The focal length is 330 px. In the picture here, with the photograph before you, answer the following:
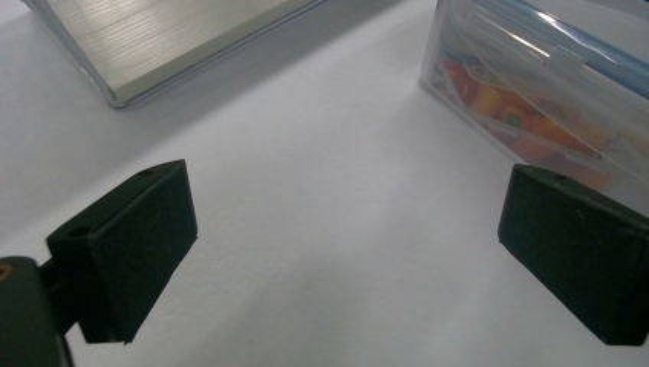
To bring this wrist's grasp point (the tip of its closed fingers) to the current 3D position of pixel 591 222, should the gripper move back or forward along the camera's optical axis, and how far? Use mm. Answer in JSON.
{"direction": "back", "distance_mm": 47}

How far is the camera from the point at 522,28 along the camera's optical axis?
0.134 m

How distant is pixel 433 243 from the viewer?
0.147 meters

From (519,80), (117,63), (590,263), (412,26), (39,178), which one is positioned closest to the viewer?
(590,263)

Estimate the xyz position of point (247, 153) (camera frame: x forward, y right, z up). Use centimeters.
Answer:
(17.5, -4.0, 1.5)

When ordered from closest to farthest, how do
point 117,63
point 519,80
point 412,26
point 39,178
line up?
point 519,80 < point 39,178 < point 117,63 < point 412,26

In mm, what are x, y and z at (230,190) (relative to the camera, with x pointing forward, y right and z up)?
(163, -45, -4)

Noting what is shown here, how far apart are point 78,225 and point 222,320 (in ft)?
0.267

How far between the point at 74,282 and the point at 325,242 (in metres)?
0.099

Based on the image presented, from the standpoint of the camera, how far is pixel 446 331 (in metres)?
0.127

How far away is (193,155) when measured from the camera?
175 millimetres

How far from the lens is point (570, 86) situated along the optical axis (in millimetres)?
129

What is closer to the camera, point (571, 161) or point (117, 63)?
point (571, 161)

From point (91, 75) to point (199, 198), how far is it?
0.104 m

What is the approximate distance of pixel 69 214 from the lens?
157mm

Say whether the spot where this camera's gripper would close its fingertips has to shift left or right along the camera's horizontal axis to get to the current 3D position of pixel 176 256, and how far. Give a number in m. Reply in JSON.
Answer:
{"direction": "left", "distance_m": 0.047}

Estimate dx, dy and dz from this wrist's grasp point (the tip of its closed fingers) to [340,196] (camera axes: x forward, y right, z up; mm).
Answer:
(48, -2, 0)

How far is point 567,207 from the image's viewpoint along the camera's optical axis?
7.1 cm

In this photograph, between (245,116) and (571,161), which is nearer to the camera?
(571,161)

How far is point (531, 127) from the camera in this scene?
0.511ft

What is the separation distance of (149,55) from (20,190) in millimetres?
99

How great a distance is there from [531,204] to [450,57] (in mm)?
118

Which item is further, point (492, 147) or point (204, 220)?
point (492, 147)

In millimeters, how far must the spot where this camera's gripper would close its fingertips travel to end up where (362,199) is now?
48

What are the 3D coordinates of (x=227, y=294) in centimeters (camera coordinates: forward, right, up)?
(13.5, -3.9, -4.6)

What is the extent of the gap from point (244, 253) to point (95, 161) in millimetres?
100

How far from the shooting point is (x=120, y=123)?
18.8 centimetres
